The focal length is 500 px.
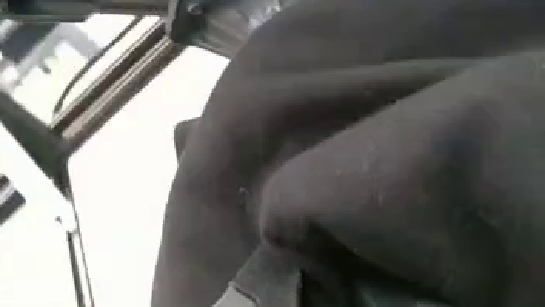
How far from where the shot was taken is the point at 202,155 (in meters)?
0.116

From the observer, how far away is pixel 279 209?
3.40 inches

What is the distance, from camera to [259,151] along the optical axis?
0.359 feet

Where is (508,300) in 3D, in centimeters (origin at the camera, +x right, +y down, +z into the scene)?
(3.4, 2.1, 7.2)

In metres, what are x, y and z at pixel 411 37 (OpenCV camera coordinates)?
(0.030, -0.025, 0.111)

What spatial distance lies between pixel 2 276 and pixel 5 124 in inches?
5.85

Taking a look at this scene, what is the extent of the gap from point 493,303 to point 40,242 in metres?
0.478

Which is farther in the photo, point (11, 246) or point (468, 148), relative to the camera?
point (11, 246)

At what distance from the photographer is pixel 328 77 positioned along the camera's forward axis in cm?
10.8

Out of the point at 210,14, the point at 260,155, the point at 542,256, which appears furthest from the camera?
the point at 210,14

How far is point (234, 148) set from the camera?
0.366ft

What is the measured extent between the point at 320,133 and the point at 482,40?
0.041m

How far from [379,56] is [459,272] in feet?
0.175

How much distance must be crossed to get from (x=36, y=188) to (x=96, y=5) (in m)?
0.321

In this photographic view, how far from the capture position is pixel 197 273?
11.6cm

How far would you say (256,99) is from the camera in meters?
0.111

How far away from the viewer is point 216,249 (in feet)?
0.375

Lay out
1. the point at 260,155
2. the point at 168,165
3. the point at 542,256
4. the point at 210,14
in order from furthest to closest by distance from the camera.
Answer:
1. the point at 168,165
2. the point at 210,14
3. the point at 260,155
4. the point at 542,256

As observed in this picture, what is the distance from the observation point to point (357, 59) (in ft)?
0.365

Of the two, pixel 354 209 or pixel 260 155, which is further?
pixel 260 155

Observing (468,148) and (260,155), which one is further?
(260,155)

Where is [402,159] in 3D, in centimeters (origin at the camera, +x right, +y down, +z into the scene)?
(2.0, 0.1, 7.9)

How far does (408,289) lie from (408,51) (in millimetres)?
56
